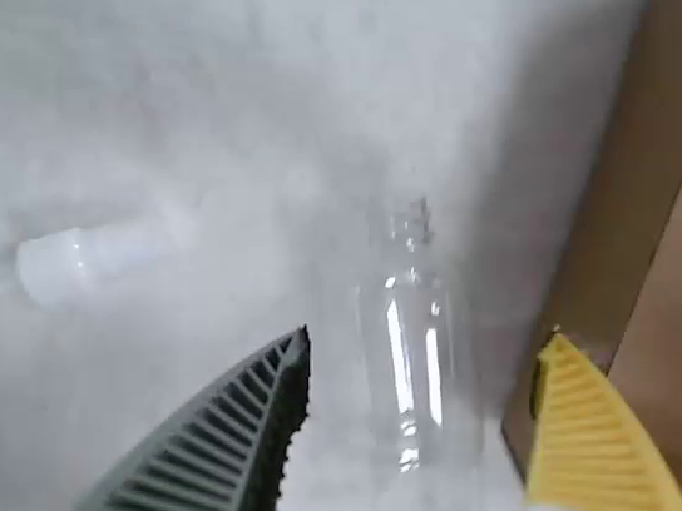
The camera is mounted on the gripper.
What is the direct line distance between the topless bottle @ (418, 366) and point (362, 253), in cm? Answer: 5cm.
What's the depth to point (265, 417), in cm? Answer: 10cm.
what is distance of point (189, 333) to the camera
(Unit: cm) Answer: 21cm.
